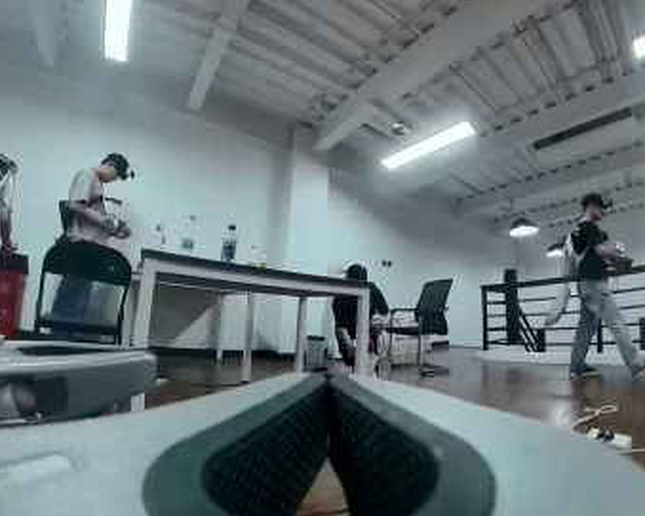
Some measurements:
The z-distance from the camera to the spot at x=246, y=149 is 323 centimeters.
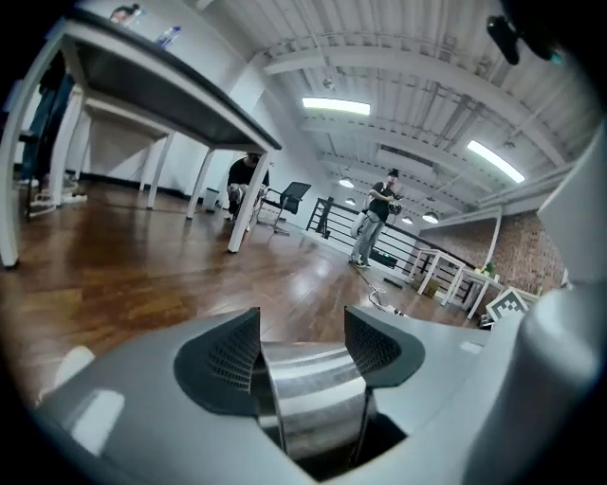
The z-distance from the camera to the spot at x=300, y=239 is 251 centimeters.
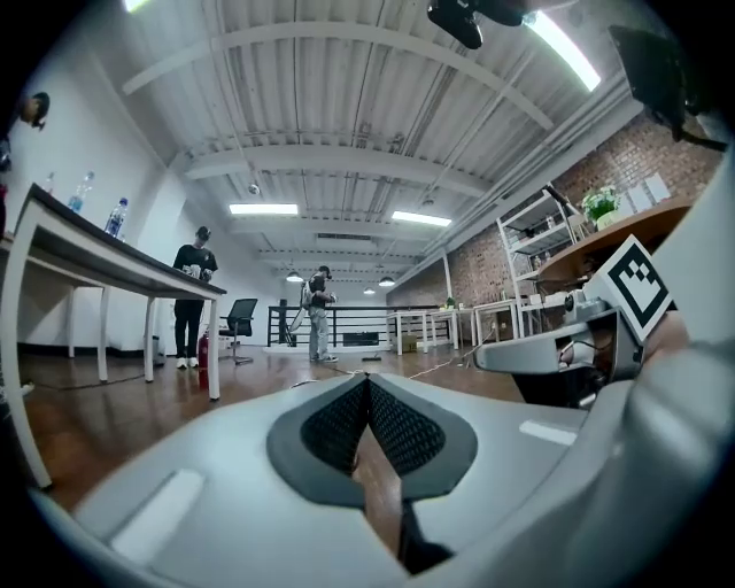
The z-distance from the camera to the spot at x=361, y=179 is 273 centimeters.
